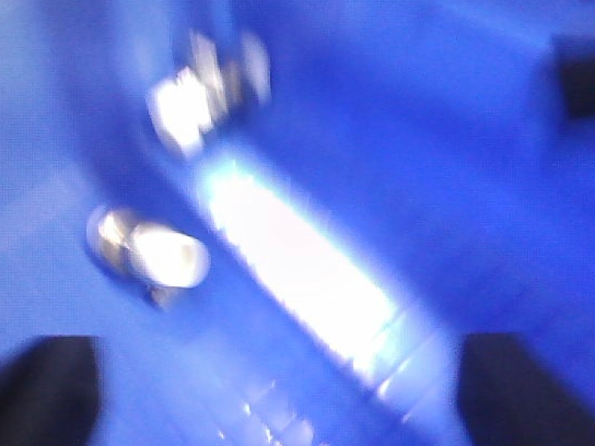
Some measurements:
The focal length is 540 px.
Of pixel [171, 401] and pixel [245, 142], the one farther from the camera is pixel [245, 142].
Checking pixel [178, 362] against pixel [124, 84], the one with less depth is pixel [178, 362].
As the crow flies, pixel [539, 249] to pixel [244, 444] is 21.4 centimetres.
A straight line from pixel [124, 84] to pixel [178, 362] would be 20.4 centimetres long.
The distance between the lens and pixel [539, 249] is 35.0 centimetres.
The z-distance from the camera to pixel [244, 444] is 30.9 centimetres.
Pixel [46, 57] lies at roughly 33.9 centimetres from the camera.
